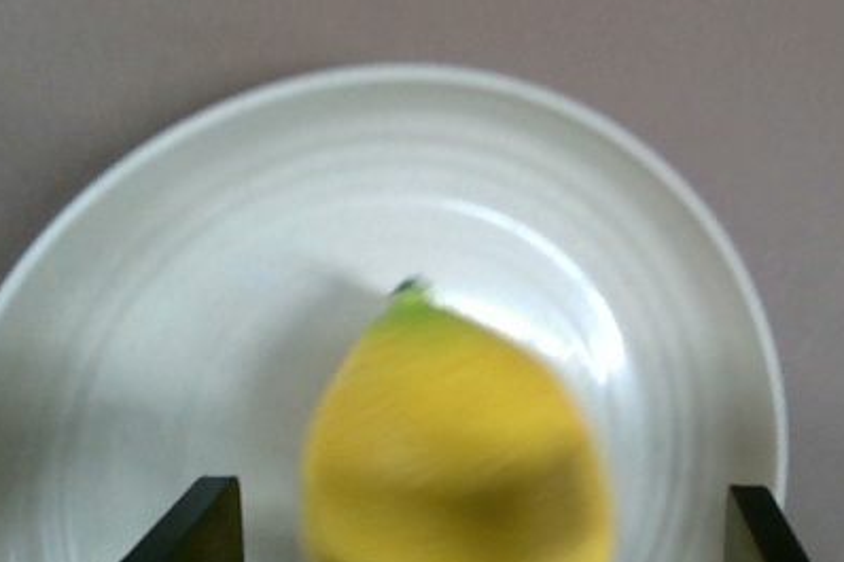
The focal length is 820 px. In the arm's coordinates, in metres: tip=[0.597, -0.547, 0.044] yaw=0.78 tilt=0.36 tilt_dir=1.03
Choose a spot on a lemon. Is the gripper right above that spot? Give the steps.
Lemon: at (461, 510)
Going straight down, the gripper lands at: (468, 502)
Offset right in the picture ≈ -0.001 m
Offset up in the picture ≈ -0.001 m
Picture right, in the arm's axes = (cos(yaw), sin(yaw)) = (cos(0.78), sin(0.78)) = (0.711, 0.703)
Picture up, in the arm's axes = (-sin(yaw), cos(yaw)) = (-0.703, 0.711)
Move = offset right * picture right + offset up * picture up = -0.001 * (0.711, 0.703) + (-0.001) * (-0.703, 0.711) = (0.000, -0.001) m
Goal = tip + move = (0.597, -0.547) + (0.000, -0.001) = (0.597, -0.548) m
Distance to move = sqrt(0.000^2 + (-0.001)^2) = 0.001 m
Lined up (within 0.02 m)? 0.001 < 0.02, so yes
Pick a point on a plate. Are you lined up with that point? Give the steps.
Plate: at (130, 310)
Going straight down, the gripper lands at: (468, 502)
Offset right in the picture ≈ -0.069 m
Offset up in the picture ≈ 0.041 m
Picture right, in the arm's axes = (cos(yaw), sin(yaw)) = (cos(0.78), sin(0.78)) = (0.711, 0.703)
Picture up, in the arm's axes = (-sin(yaw), cos(yaw)) = (-0.703, 0.711)
Move = offset right * picture right + offset up * picture up = -0.069 * (0.711, 0.703) + 0.041 * (-0.703, 0.711) = (-0.078, -0.019) m
Goal = tip + move = (0.597, -0.547) + (-0.078, -0.019) = (0.519, -0.566) m
Distance to move = sqrt((-0.078)^2 + (-0.019)^2) = 0.080 m
Lined up (within 0.02 m)? 0.080 >= 0.02, so no
